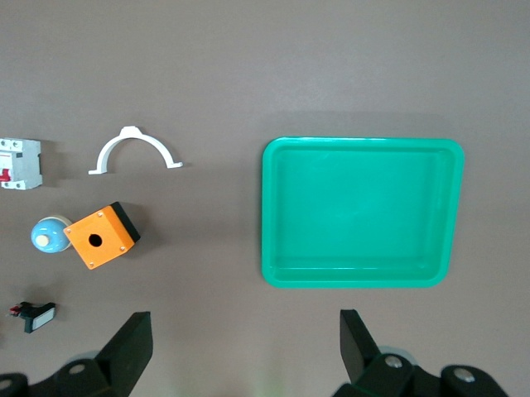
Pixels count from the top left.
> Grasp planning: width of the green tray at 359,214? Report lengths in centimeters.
32.8 centimeters wide.
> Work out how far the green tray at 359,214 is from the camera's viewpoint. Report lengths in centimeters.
It's 56.6 centimeters away.
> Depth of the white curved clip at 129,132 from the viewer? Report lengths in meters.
The camera is 0.511 meters from the white curved clip at 129,132.
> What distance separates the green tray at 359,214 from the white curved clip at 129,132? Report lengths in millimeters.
My estimate is 410 millimeters.
